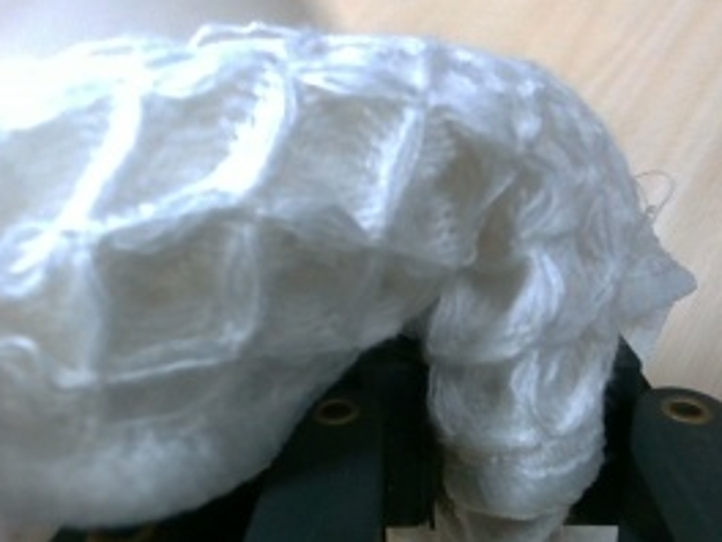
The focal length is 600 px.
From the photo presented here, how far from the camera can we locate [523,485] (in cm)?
6.8

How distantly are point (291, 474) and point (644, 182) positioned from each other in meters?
0.173

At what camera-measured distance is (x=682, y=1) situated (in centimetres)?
22.6

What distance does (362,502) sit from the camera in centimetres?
5.8

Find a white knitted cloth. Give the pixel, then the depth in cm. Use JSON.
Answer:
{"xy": [187, 316], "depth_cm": 5.6}

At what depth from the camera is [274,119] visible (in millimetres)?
57

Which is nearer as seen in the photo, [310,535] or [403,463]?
[310,535]

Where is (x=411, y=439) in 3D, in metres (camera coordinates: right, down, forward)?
(0.007, 0.022, 0.078)

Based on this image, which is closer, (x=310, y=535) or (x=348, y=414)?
(x=310, y=535)

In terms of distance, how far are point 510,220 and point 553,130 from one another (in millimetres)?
11

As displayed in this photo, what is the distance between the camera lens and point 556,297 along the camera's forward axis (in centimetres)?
6.5

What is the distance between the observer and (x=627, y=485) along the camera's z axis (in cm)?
6.9

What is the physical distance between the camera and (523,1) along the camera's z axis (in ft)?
0.874

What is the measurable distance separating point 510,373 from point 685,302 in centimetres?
12.5

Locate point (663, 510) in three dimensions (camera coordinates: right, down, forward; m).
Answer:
(0.031, 0.025, 0.058)

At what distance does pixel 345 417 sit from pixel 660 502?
0.119 feet

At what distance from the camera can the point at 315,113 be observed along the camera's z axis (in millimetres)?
58
